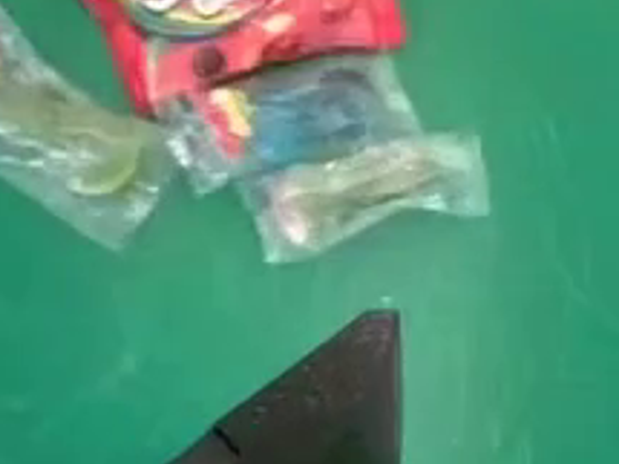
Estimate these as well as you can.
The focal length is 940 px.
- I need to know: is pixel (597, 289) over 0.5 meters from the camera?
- no
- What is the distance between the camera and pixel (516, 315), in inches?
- 11.2 inches
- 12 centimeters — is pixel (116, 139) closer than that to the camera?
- no
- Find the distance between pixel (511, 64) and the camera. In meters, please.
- 0.304 meters
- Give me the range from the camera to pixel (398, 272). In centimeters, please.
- 28.3 centimeters
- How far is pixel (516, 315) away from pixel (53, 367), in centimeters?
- 13.3 centimeters
